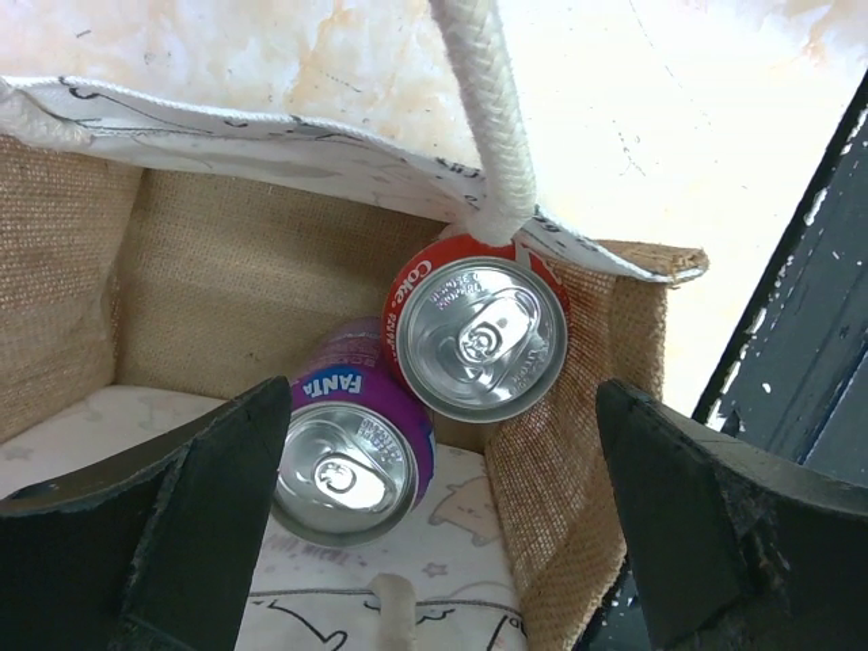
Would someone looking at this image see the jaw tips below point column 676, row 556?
No.
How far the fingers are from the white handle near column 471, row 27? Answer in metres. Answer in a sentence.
The gap between the jaw tips and the white handle near column 471, row 27 is about 0.096 m.
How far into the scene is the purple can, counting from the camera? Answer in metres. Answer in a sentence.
The image puts the purple can at a depth of 0.175 m.
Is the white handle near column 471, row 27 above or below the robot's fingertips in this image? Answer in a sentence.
The white handle near column 471, row 27 appears above the robot's fingertips in the image.
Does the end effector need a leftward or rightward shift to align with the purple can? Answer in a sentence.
The purple can lies to the gripper's left.
